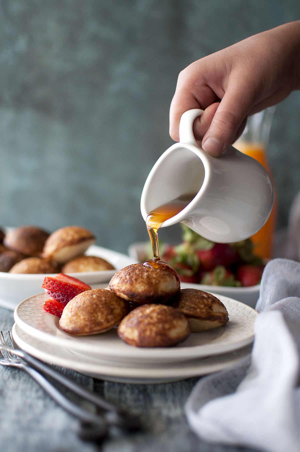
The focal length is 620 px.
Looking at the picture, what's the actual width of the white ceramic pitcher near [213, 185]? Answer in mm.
Looks like 82 millimeters.
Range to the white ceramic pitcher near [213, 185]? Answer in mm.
520 millimeters or so.
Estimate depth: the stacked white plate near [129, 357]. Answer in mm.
That's 450 millimeters.
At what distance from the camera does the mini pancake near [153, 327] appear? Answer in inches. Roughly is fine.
It's roughly 18 inches from the lens.
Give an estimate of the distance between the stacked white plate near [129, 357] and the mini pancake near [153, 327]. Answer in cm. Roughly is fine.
About 3 centimeters.
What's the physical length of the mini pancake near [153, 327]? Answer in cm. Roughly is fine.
5 centimeters or so.
